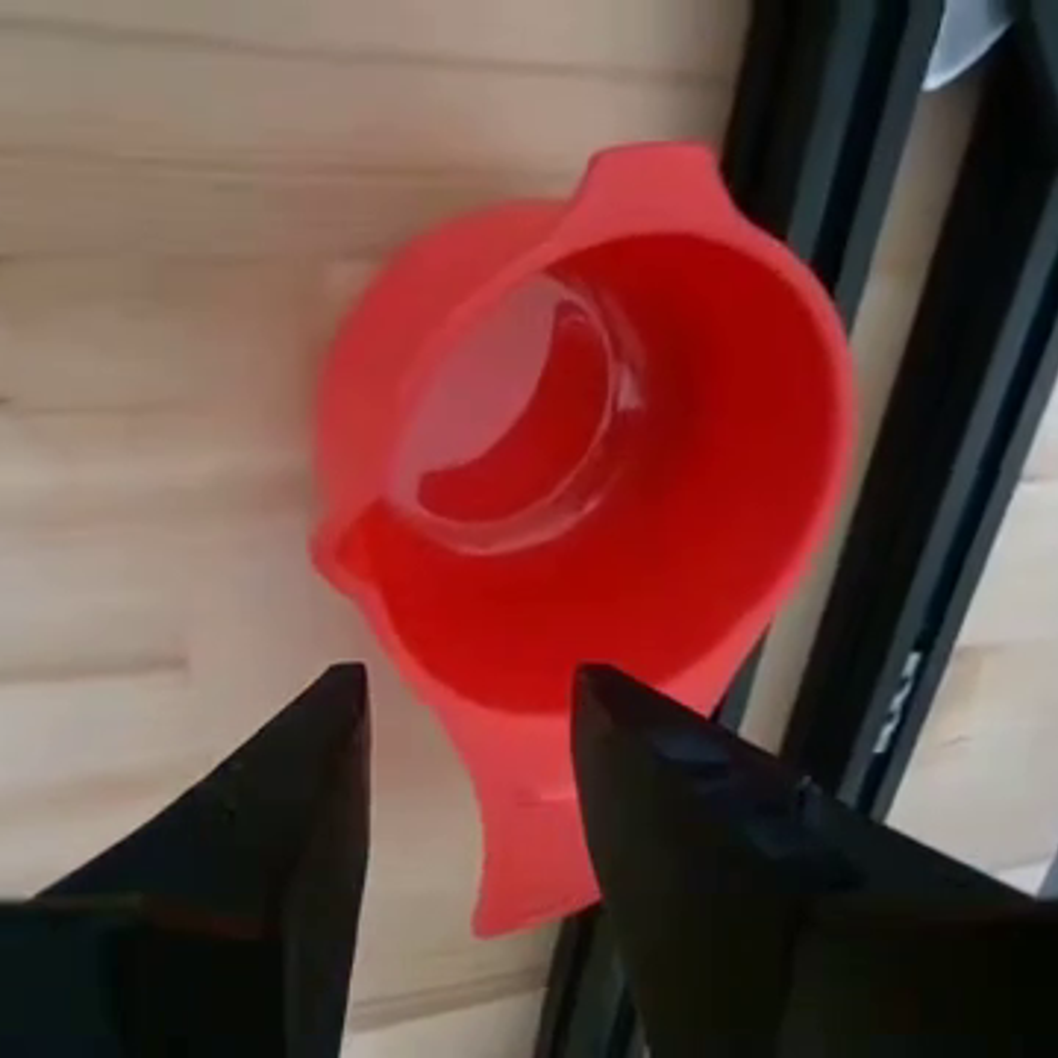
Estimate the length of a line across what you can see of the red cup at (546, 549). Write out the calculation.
Actual span ≈ 7.6 cm
Endpoints: (371, 625), (846, 420)
Apparent span = √((846 - 371)² + (625 - 420)²) = 517 px
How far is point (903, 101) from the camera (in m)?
0.151
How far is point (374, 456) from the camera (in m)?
0.118
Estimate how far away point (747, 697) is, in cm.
20.4
